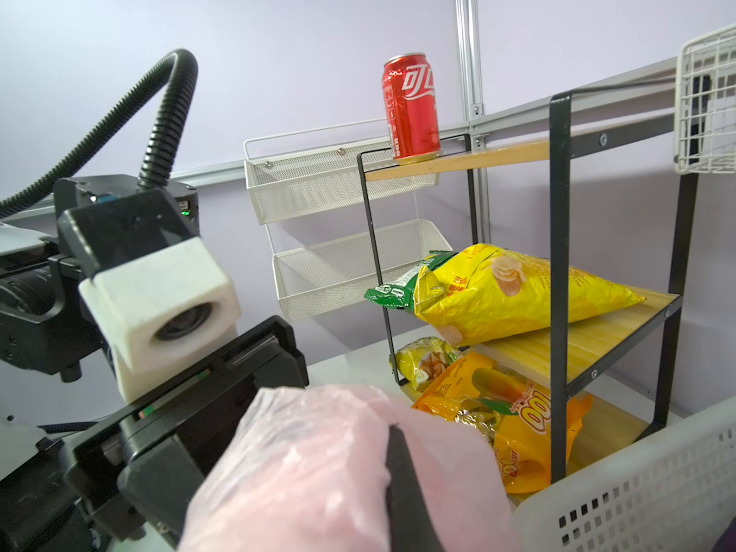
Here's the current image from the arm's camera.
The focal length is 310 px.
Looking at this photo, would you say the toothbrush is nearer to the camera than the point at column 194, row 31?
The camera can't see the toothbrush from here.
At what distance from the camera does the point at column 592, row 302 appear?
~10.9 inches
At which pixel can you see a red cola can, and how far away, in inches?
column 411, row 105, 14.7 inches
